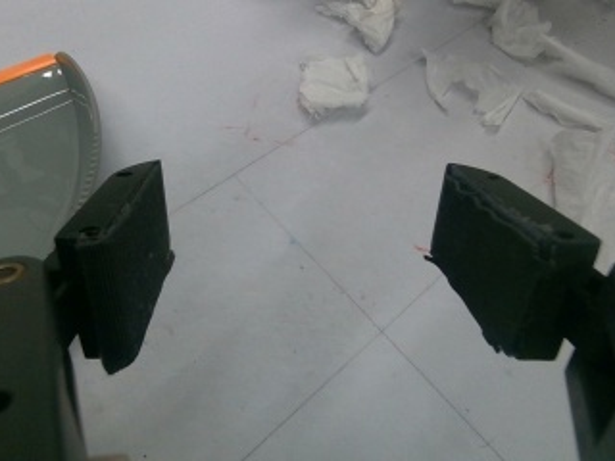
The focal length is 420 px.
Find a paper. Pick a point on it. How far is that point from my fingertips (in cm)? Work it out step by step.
Where the fingertips would meet: at (295, 212), depth ≈ 10.8 cm
Paper: at (335, 85), depth ≈ 21.9 cm
Ahead = object depth − fingertip depth = 21.9 − 10.8 = 11.1 cm
Right of the fingertips ≈ 2.6 cm
Down from the fingertips ≈ -7.2 cm
Straight-line distance = √(ahead² + right² + down²) = √(11.1² + 2.6² + (-7.2)²) = 13.5 cm
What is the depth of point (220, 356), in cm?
15.1
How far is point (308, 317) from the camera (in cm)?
16.0
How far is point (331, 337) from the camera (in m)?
0.157
